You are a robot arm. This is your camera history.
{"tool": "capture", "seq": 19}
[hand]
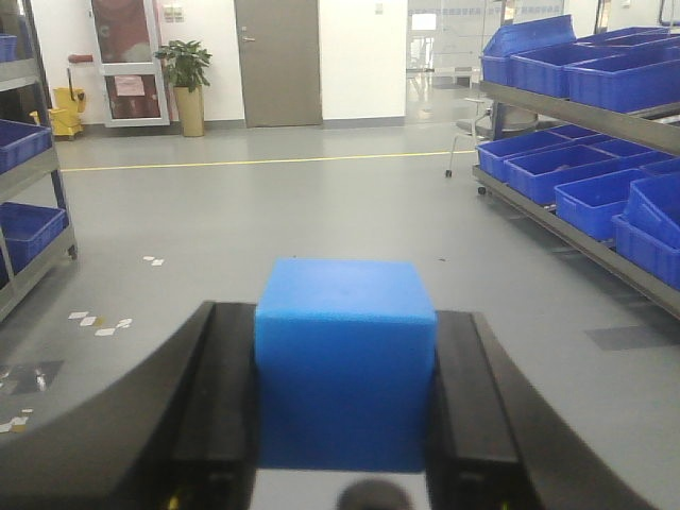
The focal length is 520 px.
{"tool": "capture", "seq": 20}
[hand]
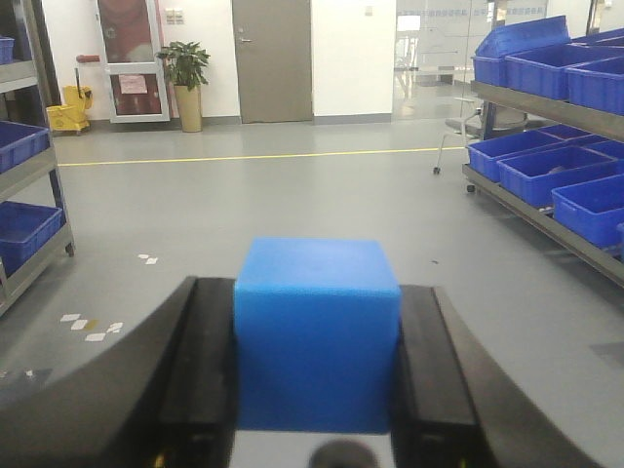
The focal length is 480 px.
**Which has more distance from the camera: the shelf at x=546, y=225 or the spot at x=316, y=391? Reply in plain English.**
I'd go with the shelf at x=546, y=225.

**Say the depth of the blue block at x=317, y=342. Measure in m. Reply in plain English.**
Estimated at 0.1 m.

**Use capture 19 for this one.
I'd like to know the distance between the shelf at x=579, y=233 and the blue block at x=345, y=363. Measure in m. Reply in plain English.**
About 2.4 m, straight-line.

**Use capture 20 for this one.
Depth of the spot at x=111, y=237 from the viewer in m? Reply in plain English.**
About 2.7 m from the camera.

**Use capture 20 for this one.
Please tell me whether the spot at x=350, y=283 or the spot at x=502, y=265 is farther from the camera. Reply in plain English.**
That's the spot at x=502, y=265.

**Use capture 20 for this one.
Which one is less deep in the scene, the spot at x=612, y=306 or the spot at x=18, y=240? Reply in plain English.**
I'd say the spot at x=612, y=306.

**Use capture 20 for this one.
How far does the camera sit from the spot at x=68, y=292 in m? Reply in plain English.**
2.2 m.

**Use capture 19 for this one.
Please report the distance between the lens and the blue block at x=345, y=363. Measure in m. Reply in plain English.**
Roughly 0.1 m from the viewpoint.

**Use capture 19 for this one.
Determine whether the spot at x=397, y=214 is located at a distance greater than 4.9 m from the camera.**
No.

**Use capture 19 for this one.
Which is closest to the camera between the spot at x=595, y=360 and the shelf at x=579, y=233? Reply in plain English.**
The spot at x=595, y=360, I think.

